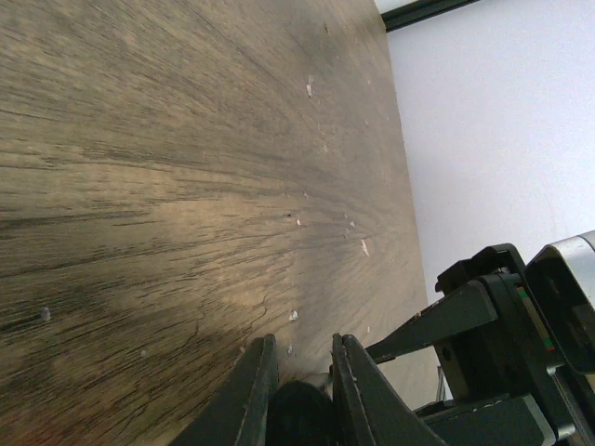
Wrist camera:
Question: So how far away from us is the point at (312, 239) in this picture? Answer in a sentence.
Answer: The distance between the lens and the point at (312, 239) is 22.2 centimeters.

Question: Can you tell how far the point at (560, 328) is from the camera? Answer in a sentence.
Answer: The point at (560, 328) lies at roughly 14.5 centimeters from the camera.

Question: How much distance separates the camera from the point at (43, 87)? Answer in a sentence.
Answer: The camera is separated from the point at (43, 87) by 8.4 centimeters.

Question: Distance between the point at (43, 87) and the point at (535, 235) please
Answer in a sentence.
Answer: The vector from the point at (43, 87) to the point at (535, 235) has a length of 77.2 centimeters.

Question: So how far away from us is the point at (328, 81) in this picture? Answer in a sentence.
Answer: The camera is separated from the point at (328, 81) by 30.4 centimeters.

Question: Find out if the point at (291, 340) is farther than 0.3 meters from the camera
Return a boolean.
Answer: False

